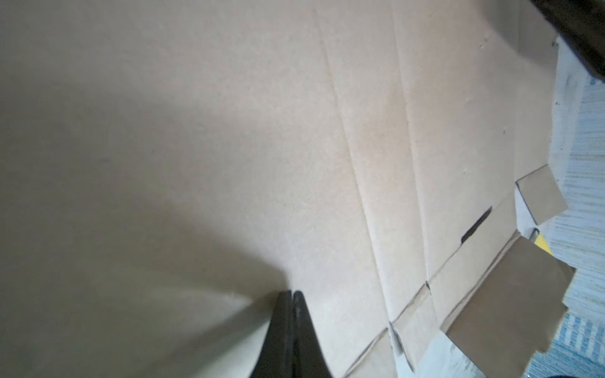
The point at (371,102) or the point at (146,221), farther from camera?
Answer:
point at (371,102)
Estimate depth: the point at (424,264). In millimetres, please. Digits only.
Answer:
161
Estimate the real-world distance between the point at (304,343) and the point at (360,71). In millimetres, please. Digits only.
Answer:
106
